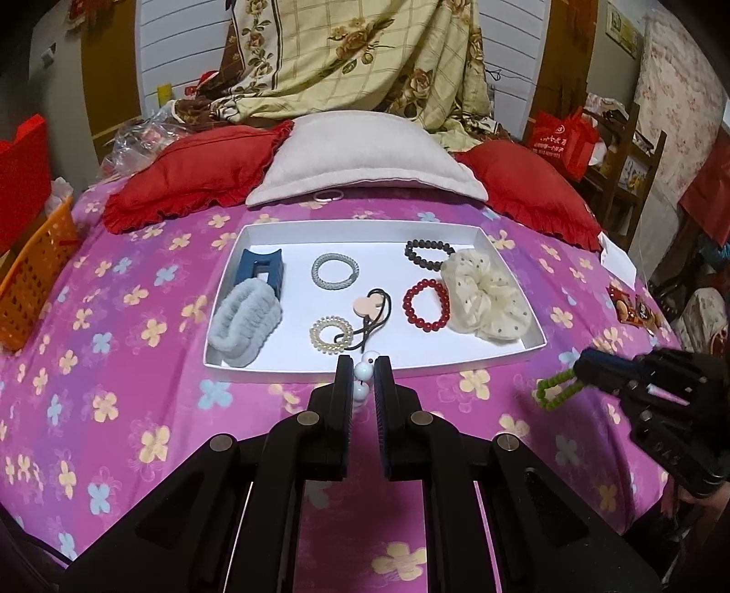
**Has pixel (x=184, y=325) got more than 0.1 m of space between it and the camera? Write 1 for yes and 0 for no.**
1

